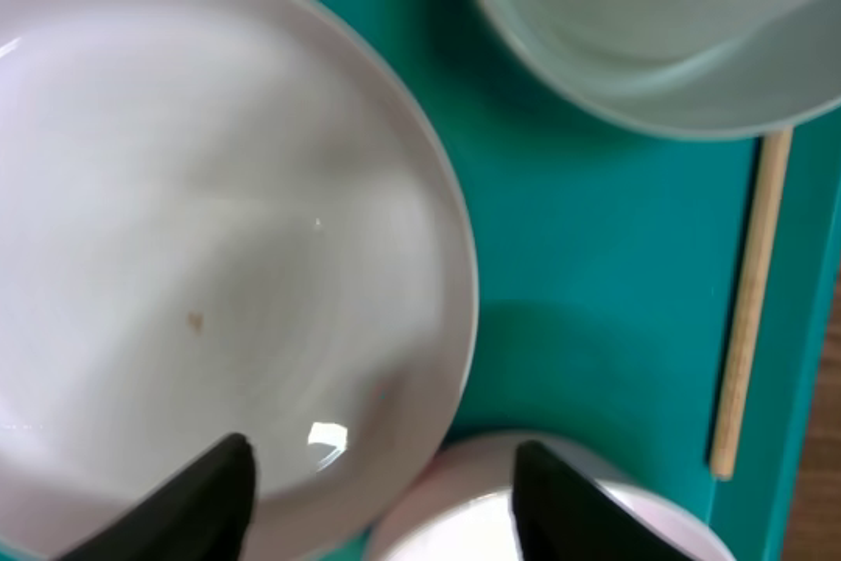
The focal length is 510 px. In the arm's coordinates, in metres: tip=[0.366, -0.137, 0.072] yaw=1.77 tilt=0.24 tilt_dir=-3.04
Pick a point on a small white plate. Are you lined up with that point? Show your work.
Small white plate: at (182, 278)
Where the gripper would land: (377, 343)
Gap right in the image ≈ -0.060 m
Gap up in the image ≈ 0.021 m
Image right, in the arm's axes = (cos(yaw), sin(yaw)) = (cos(1.77), sin(1.77)) = (-0.198, 0.980)
Image up, in the arm's axes = (-sin(yaw), cos(yaw)) = (-0.980, -0.198)
Move = gap right × image right + gap up × image up = -0.060 × (-0.198, 0.980) + 0.021 × (-0.980, -0.198) = (-0.009, -0.063) m
Goal = tip + move = (0.366, -0.137) + (-0.009, -0.063) = (0.357, -0.200) m
Length of the move = √((-0.009)² + (-0.063)²) = 0.064 m
Lined up (within 0.02 m)? 0.064 ≥ 0.02, so no
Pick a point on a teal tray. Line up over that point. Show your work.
Teal tray: at (608, 209)
Where the gripper would land: (377, 343)
Gap right in the image ≈ 0.071 m
Gap up in the image ≈ 0.043 m
Image right, in the arm's axes = (cos(yaw), sin(yaw)) = (cos(1.77), sin(1.77)) = (-0.198, 0.980)
Image up, in the arm's axes = (-sin(yaw), cos(yaw)) = (-0.980, -0.198)
Move = gap right × image right + gap up × image up = 0.071 × (-0.198, 0.980) + 0.043 × (-0.980, -0.198) = (-0.056, 0.061) m
Goal = tip + move = (0.366, -0.137) + (-0.056, 0.061) = (0.310, -0.076) m
Length of the move = √((-0.056)² + 0.061²) = 0.083 m
Lined up to begin with (within 0.02 m)? 0.083 ≥ 0.02, so no
